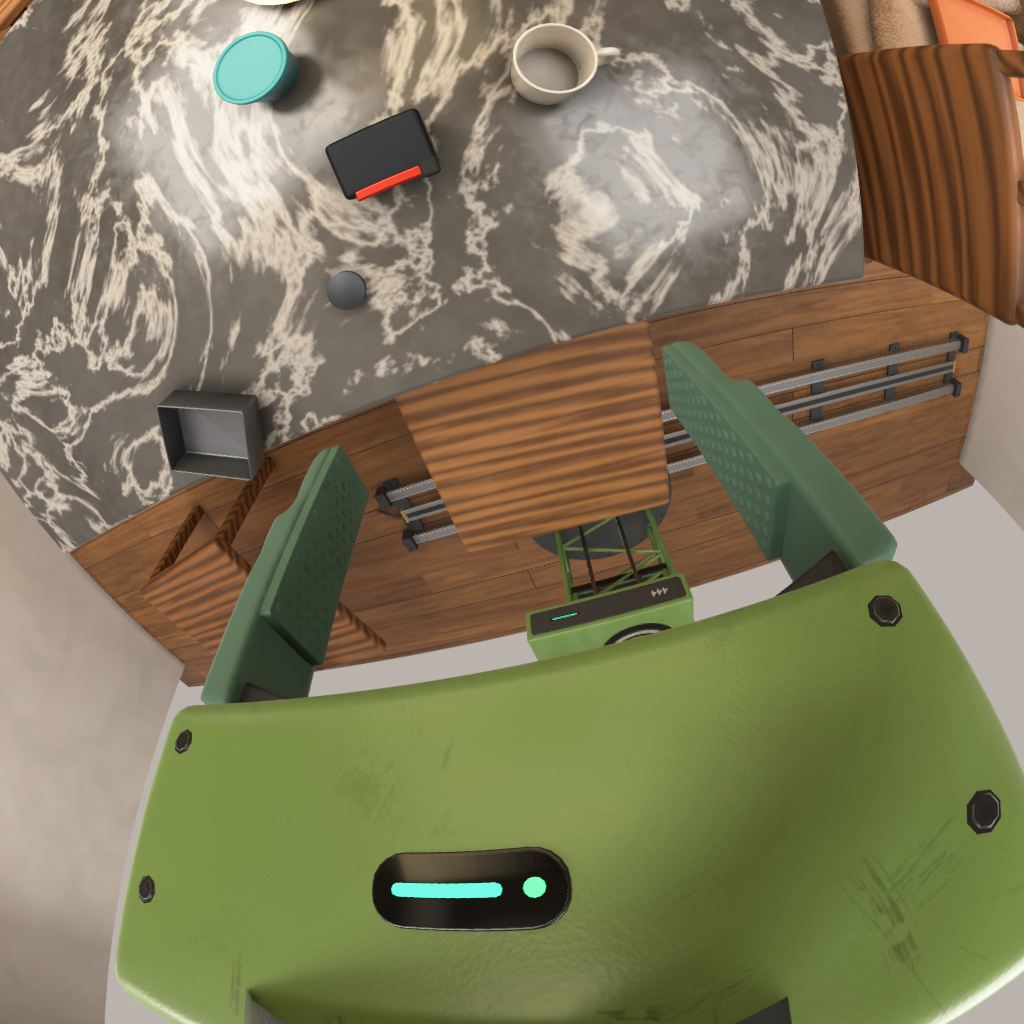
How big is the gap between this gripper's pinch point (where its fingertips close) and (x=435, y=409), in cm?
85.4

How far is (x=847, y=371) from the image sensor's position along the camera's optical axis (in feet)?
4.569

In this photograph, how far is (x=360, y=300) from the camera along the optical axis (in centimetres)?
57.4

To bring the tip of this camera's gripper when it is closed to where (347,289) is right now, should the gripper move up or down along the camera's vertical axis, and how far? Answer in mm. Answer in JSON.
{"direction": "up", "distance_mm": 273}

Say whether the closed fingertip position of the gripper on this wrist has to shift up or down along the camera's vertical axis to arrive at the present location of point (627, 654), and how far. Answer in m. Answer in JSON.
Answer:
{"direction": "down", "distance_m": 0.043}

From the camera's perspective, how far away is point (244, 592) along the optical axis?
98 millimetres

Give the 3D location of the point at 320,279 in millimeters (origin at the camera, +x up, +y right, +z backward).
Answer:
(321, -265, -557)

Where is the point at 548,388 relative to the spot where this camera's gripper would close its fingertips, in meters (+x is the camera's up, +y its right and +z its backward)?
(0.227, 0.078, -0.801)

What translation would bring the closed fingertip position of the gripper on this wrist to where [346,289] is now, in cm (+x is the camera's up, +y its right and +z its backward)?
(27.3, -22.1, -41.5)

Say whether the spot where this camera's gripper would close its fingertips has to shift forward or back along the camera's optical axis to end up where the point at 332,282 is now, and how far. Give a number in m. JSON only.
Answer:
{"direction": "forward", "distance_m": 0.409}

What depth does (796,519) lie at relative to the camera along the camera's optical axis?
76 mm

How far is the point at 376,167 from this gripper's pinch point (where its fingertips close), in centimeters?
48.9

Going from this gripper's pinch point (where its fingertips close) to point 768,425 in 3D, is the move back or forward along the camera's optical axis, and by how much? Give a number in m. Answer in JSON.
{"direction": "back", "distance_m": 0.058}

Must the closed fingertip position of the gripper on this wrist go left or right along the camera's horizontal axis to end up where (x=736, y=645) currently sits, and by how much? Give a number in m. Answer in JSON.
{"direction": "right", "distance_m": 0.026}

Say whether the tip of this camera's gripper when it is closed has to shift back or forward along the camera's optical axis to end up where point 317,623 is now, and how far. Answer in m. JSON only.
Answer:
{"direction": "back", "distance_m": 0.036}

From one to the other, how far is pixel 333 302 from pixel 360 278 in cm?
5.2

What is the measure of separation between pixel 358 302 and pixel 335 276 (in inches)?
1.97

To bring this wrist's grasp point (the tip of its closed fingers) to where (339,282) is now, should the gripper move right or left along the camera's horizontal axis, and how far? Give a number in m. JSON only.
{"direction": "left", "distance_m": 0.230}

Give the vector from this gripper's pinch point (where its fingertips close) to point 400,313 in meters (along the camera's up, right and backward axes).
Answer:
(0.248, -0.153, -0.457)

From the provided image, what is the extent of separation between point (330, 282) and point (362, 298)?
0.051 meters
